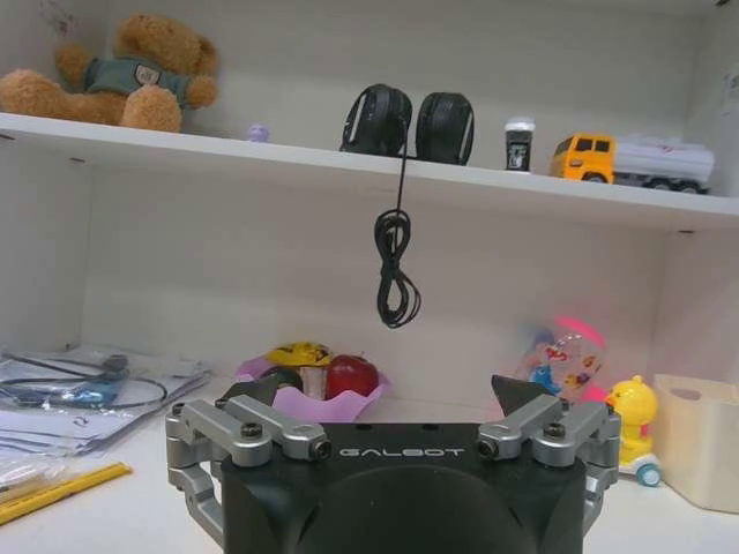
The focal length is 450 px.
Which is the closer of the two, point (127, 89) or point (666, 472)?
point (666, 472)
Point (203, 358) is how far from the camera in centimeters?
about 77.1 cm
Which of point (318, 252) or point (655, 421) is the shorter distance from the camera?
point (655, 421)
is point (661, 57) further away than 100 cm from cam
no
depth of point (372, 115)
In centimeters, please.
about 52.7 cm
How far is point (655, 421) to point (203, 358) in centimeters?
about 67.0 cm
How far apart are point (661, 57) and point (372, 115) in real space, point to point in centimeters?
about 54.1 cm
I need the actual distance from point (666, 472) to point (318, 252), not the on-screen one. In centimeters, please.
about 55.9 cm
